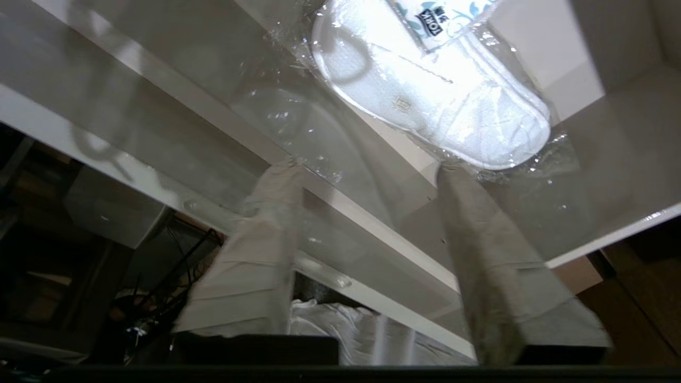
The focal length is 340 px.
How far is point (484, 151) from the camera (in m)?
0.36
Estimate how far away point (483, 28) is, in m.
0.29
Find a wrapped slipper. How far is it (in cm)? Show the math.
Pixel: (451, 107)
Endpoints: (327, 85), (524, 85)
Size in the image = 524 - 327 = 197 px
Physical size ~ 18.2 cm
Depth = focal length * physical size / size in the image = 340 * 18.2 / 197 = 31.4 cm
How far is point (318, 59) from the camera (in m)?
0.30
